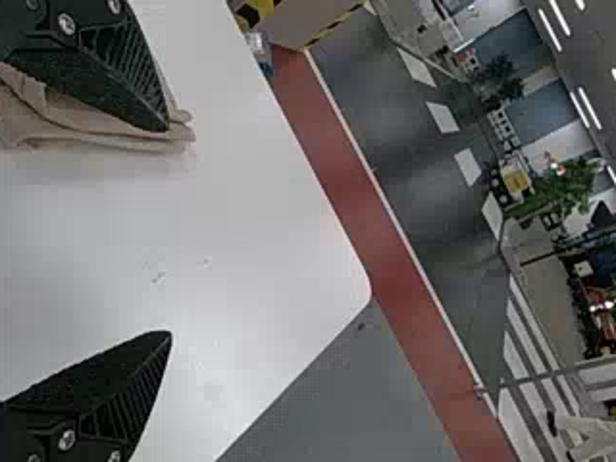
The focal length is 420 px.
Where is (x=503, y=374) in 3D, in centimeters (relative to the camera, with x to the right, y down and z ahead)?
(180.4, 132.6, 374.3)

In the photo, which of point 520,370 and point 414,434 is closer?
point 414,434

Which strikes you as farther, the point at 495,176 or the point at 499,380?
the point at 495,176

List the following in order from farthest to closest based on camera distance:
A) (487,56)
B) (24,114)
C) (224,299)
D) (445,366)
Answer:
(487,56) → (445,366) → (224,299) → (24,114)

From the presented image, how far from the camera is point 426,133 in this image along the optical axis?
5504mm

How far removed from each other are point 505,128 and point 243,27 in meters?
10.880

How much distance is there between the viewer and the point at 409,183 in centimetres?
393.0

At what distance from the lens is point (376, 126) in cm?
388.5

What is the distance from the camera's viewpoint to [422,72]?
24.769 feet

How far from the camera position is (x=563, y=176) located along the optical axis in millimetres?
8136

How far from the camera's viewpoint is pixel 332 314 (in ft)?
1.637

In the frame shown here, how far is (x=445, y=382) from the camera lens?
9.013ft

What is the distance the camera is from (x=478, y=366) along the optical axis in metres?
3.324

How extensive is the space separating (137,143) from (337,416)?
5.574ft

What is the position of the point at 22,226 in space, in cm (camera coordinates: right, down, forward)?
(-18.2, -0.3, 27.7)

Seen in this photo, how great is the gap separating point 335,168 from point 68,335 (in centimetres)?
258.2

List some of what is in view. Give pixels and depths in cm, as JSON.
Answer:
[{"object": "towel", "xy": [93, 131], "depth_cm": 32.6}]

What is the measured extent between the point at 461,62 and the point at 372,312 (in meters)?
11.136
